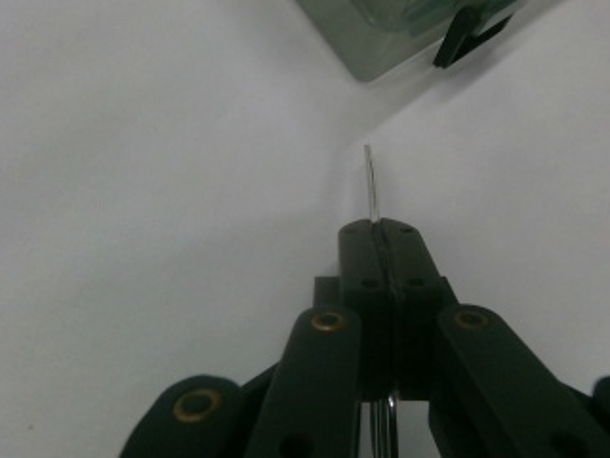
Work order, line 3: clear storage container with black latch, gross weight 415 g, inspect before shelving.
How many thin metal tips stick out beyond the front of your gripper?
Just one
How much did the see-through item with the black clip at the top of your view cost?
I can't tell its price from the photo.
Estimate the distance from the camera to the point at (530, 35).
~136mm
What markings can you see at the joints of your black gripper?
The joints have round, brass-coloured rings with dark centres.
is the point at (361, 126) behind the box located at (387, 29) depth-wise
yes
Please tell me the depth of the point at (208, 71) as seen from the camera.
~126mm
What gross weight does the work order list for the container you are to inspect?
415 g
